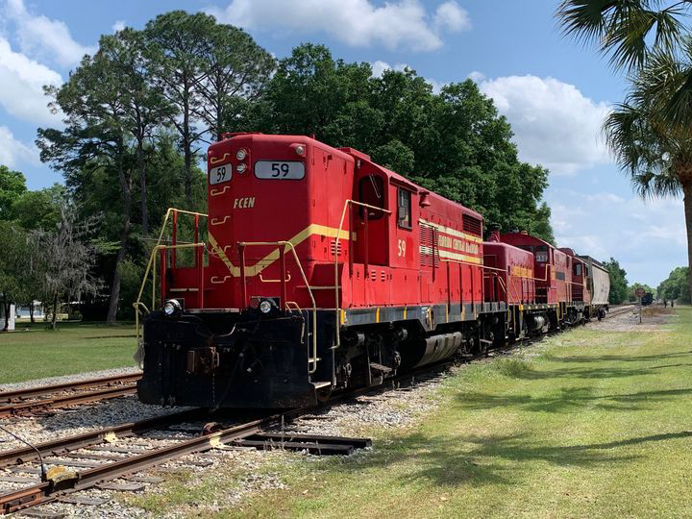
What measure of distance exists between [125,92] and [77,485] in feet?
139

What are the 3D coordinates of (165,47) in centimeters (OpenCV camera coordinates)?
(-1249, -1469, 4366)

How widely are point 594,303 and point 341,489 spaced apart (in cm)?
3946

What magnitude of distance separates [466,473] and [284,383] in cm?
276

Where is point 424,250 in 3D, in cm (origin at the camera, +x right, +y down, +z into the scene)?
(156, -18, 1255)

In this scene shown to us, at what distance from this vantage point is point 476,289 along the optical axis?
1575 cm

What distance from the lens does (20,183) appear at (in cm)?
6788

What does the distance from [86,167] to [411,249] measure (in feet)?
142

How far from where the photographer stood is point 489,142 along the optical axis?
34.7 meters

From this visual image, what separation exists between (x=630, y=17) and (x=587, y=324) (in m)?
30.6

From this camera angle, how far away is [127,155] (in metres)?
48.4

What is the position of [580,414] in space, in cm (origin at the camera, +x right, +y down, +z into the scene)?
(321, 213, 863)

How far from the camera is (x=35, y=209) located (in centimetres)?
5681

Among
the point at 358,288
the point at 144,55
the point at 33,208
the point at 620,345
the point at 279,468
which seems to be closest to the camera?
the point at 279,468

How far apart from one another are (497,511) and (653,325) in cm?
3254

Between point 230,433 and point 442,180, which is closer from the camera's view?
point 230,433

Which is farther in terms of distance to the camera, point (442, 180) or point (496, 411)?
point (442, 180)

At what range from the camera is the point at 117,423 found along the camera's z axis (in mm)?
8539

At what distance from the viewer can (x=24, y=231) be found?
43.0 metres

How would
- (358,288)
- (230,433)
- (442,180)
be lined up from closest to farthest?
(230,433) < (358,288) < (442,180)

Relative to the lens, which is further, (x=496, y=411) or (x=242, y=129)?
(x=242, y=129)

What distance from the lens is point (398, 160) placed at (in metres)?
29.4

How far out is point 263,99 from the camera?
36.8 m
